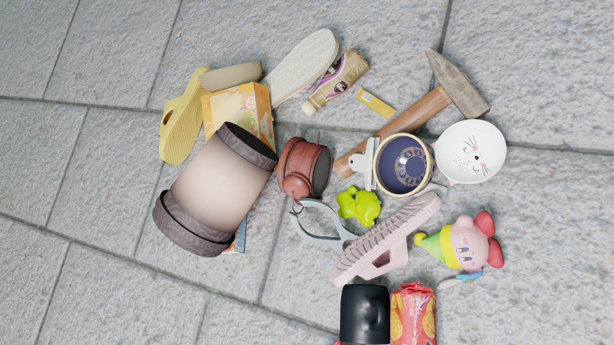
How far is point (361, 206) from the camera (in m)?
0.826
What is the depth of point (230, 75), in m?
1.004
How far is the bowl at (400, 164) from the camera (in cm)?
78.9
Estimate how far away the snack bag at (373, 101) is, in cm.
89.7
